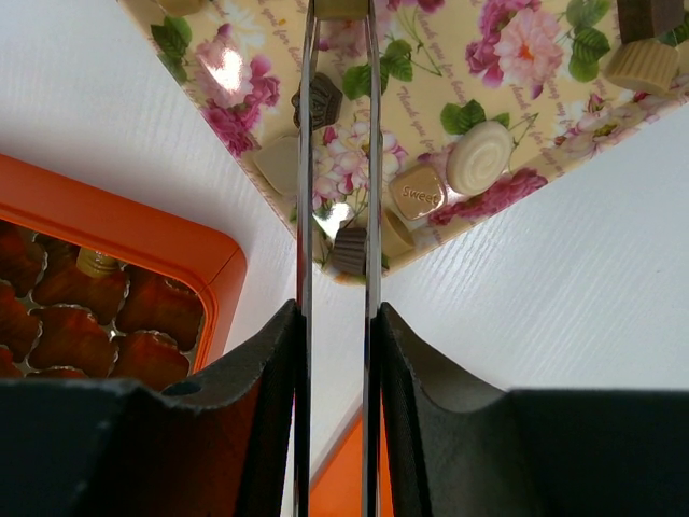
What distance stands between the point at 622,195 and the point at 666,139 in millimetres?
32

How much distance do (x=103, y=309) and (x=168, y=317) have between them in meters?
0.03

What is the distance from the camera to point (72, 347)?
0.801 ft

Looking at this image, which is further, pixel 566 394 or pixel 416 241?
pixel 416 241

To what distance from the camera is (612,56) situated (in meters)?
0.19

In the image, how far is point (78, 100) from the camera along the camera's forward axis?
216mm

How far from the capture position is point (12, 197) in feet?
0.64

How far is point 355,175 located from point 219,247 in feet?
0.27

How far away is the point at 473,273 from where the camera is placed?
0.24m

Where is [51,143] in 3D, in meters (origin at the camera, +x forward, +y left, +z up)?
(0.226, 0.160, 0.062)

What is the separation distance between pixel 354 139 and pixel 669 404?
195mm

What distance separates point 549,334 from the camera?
255mm

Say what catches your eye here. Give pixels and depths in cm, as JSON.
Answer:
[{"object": "floral tray", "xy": [518, 65], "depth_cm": 19.7}]

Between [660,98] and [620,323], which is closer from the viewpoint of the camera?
[660,98]

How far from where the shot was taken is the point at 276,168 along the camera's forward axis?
0.688ft

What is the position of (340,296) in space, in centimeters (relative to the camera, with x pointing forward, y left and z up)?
(25.2, 0.3, -2.3)

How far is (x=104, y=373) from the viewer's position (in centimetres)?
23.9

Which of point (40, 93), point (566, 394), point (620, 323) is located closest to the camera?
point (566, 394)
